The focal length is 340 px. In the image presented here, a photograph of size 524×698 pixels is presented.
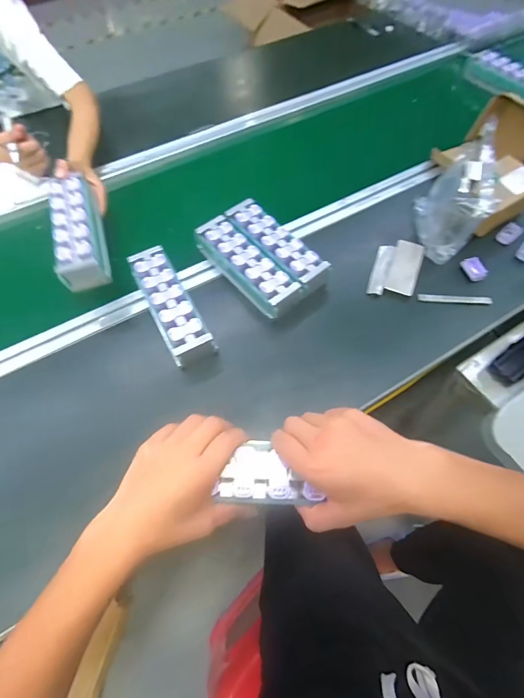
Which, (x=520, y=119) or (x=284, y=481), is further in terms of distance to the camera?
(x=520, y=119)

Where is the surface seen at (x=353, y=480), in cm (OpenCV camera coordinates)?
(7.2, 10.4, 27.1)

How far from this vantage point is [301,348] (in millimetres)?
518

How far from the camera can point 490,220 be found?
56.0cm

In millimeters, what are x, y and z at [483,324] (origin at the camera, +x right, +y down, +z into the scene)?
(337, -38, 524)

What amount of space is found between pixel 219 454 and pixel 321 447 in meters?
0.088

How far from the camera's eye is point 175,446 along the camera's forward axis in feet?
0.991

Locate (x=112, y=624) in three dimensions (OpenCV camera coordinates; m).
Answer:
(-0.374, 0.688, 0.860)

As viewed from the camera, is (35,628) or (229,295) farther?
(229,295)

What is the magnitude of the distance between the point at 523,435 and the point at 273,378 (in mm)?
434

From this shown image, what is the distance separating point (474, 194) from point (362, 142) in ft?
2.136

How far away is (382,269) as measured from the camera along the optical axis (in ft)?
1.804

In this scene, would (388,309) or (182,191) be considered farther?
(182,191)

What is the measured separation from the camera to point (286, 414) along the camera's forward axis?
461mm

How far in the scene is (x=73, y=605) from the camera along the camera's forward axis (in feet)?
0.838

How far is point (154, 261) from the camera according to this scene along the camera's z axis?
0.516m

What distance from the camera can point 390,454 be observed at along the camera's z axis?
277mm

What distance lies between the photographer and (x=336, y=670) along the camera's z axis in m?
0.385

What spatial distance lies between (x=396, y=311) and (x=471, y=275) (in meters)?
0.131

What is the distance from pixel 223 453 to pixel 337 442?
10.0cm

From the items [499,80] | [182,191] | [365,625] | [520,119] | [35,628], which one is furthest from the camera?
[182,191]

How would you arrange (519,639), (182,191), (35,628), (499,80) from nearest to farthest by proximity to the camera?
(35,628) < (519,639) < (499,80) < (182,191)

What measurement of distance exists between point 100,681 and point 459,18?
1.879 metres
